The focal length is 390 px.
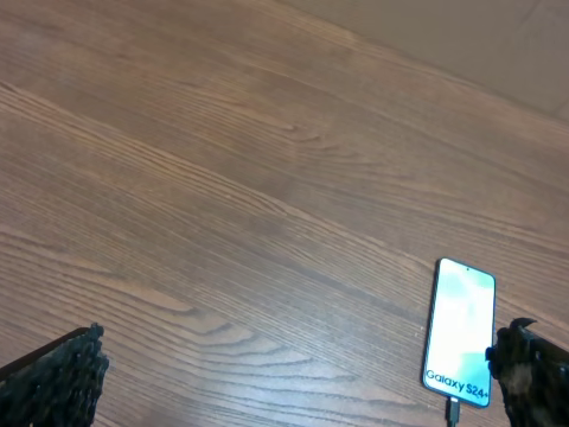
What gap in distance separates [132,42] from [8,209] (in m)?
0.299

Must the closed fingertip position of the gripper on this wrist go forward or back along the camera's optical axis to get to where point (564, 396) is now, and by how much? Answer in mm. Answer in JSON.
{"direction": "back", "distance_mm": 26}

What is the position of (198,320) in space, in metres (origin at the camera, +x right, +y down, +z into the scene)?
(-0.088, 0.110, 0.396)

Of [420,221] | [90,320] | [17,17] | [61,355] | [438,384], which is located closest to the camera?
[61,355]

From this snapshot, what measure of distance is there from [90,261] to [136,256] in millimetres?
46

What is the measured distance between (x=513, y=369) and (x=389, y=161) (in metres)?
0.483

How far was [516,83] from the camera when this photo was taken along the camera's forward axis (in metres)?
0.642

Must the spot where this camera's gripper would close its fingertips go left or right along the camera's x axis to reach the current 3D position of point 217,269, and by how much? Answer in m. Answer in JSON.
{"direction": "left", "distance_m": 0.073}

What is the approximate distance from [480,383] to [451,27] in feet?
1.716

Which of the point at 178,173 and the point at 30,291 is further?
the point at 178,173

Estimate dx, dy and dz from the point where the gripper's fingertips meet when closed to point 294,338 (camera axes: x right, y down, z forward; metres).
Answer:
(0.011, 0.098, 0.310)

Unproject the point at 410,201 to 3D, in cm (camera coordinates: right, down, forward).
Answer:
(17.0, -1.7, 51.8)

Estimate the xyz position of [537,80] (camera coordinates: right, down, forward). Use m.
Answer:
(0.417, -0.220, 0.625)

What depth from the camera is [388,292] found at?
449mm

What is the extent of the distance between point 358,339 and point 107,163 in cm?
35.7

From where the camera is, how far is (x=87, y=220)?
426 millimetres

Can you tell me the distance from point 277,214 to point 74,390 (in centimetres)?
39.4

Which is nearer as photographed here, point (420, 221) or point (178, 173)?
point (178, 173)

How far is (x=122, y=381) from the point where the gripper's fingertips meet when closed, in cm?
32.7

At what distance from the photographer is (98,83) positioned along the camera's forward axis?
51.9 centimetres

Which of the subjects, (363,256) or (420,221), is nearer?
(363,256)

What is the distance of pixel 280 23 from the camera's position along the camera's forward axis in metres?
0.647

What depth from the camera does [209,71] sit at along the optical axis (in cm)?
56.4

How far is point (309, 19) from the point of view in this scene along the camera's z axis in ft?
2.187

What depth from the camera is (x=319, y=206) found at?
0.488 meters

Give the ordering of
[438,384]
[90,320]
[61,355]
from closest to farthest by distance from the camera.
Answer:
[61,355], [90,320], [438,384]

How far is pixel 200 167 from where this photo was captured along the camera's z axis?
484mm
